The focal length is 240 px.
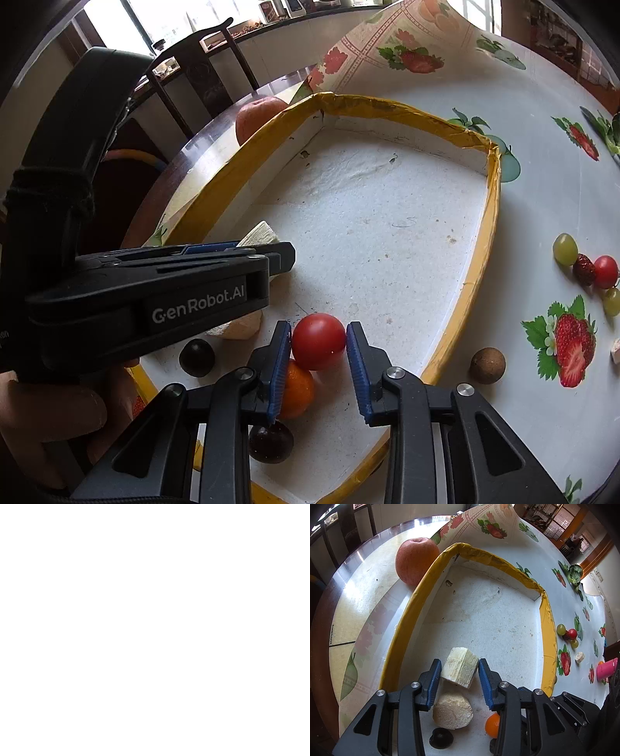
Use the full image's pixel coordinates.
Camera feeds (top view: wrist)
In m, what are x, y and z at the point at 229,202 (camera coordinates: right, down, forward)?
(-0.073, -0.053, 0.186)

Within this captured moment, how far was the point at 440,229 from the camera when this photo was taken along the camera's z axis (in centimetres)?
15.3

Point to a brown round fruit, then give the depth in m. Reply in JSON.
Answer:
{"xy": [487, 365], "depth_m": 0.095}

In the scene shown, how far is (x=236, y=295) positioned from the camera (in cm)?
7.5

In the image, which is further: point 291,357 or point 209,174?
point 209,174

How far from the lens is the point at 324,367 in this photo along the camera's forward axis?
116 millimetres

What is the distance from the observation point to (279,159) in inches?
8.15

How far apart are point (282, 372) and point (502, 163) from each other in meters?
0.244

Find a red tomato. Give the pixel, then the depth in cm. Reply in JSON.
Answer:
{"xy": [318, 341], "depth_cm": 11.3}

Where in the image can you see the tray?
(480, 248)

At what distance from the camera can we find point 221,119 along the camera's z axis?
416 millimetres

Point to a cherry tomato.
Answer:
[606,271]

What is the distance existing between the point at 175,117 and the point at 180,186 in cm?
72.2

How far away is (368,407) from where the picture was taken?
0.067 metres

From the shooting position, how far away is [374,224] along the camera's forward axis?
0.169 m

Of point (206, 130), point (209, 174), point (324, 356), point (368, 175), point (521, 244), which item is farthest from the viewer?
point (206, 130)

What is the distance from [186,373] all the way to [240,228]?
12.9 centimetres

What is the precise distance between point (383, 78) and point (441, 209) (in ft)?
0.685

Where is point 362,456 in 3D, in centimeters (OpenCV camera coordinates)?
(2.6, 10.9, 10.3)

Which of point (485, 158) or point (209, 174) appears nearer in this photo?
point (485, 158)

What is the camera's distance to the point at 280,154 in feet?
0.672
